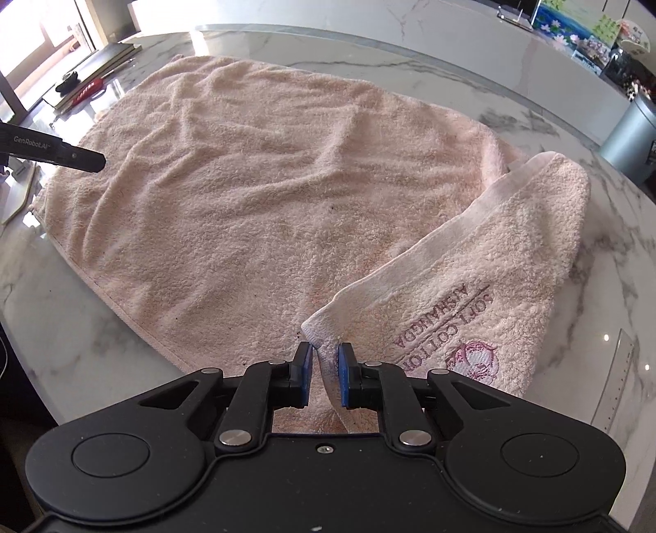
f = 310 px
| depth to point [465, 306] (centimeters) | 15 |
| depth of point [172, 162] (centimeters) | 25 |
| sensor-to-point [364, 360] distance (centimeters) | 15 |
